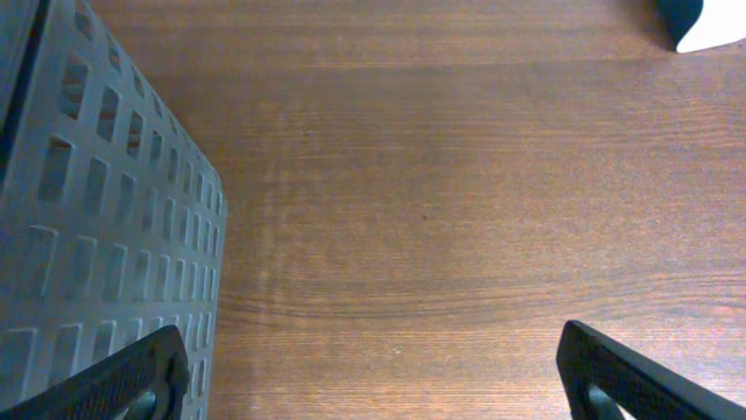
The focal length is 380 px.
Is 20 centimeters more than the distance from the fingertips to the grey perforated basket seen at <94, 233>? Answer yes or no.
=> yes
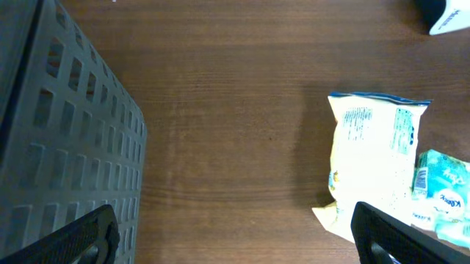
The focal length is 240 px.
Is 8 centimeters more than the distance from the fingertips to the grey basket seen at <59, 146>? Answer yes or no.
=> no
